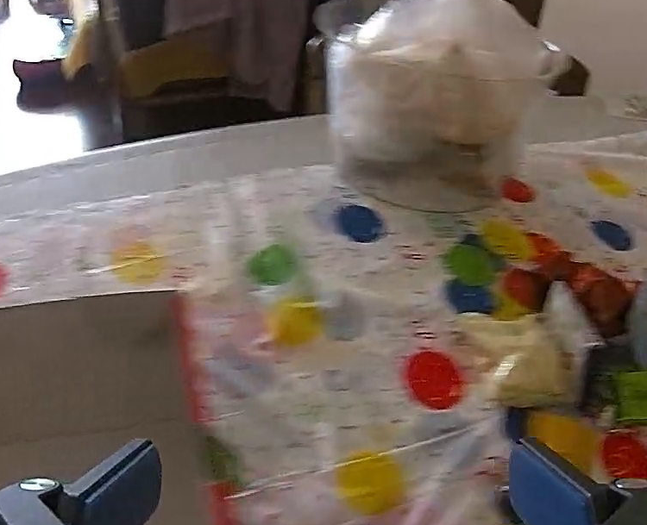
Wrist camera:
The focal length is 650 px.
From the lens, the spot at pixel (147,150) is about 631 millimetres away.
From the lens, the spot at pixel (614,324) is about 419 millimetres away.
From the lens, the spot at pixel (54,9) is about 2903 millimetres away.
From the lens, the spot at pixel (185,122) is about 2061 millimetres away.
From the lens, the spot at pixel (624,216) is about 608 millimetres away.
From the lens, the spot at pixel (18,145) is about 2100 millimetres away.
